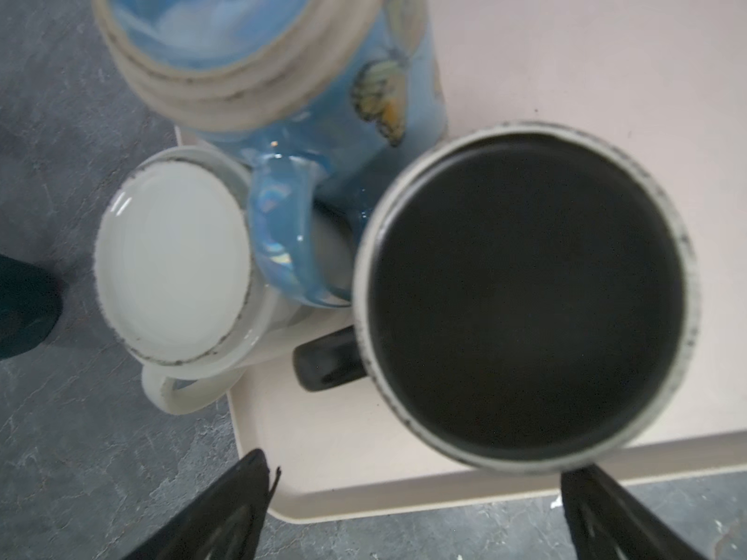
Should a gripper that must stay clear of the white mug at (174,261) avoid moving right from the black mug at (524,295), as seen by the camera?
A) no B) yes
A
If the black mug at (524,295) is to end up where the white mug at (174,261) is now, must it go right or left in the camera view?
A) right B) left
B
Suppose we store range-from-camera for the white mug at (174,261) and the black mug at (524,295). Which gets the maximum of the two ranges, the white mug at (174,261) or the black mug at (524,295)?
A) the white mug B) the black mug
A
